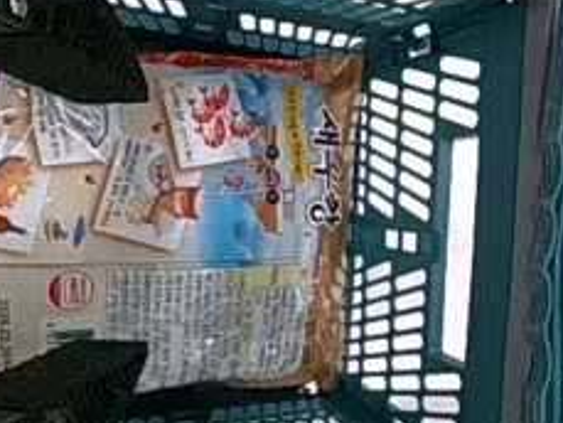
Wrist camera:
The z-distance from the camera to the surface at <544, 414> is 15.7 cm.
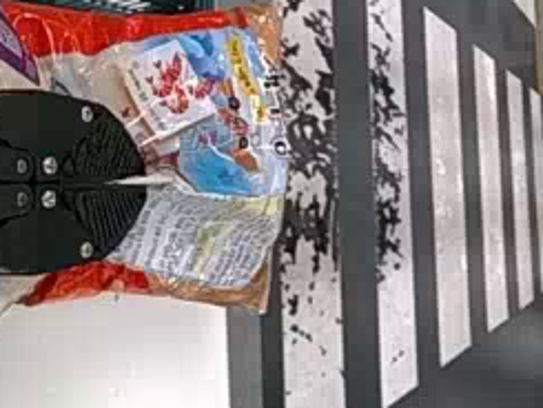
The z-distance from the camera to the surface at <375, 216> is 237.3 cm.
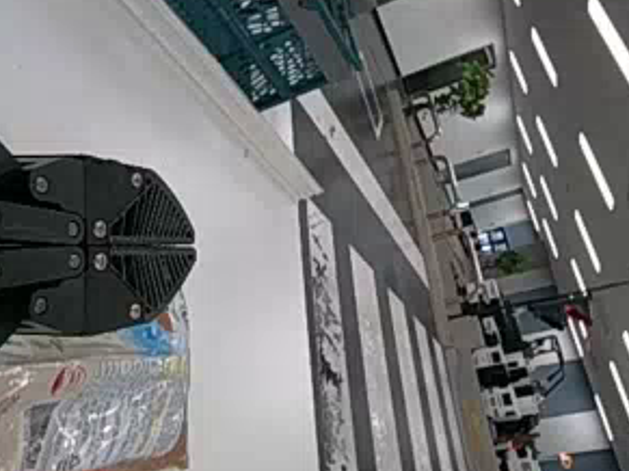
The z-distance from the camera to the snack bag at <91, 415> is 22.6 cm.
